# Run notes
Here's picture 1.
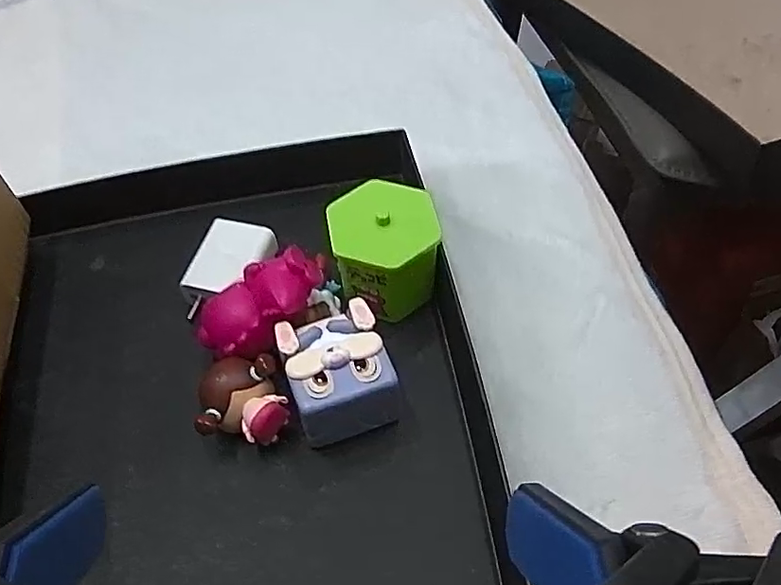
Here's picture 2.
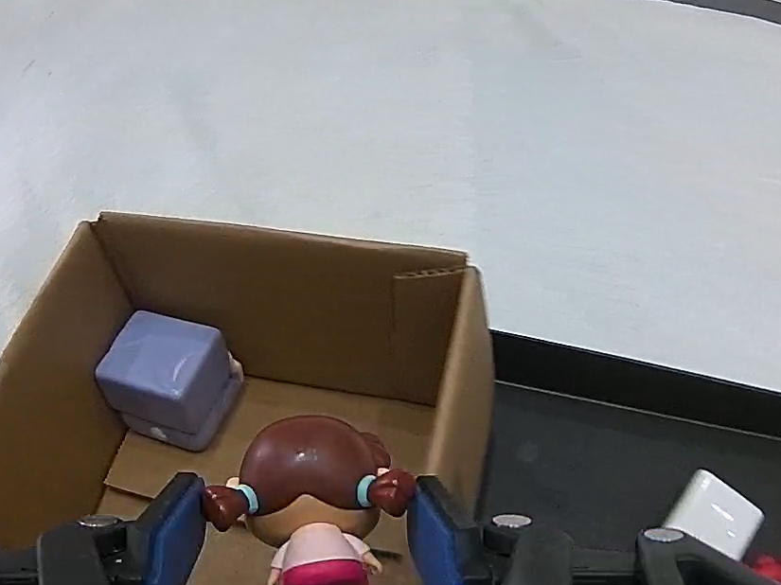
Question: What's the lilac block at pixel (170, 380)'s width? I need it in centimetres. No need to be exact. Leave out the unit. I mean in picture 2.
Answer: 6

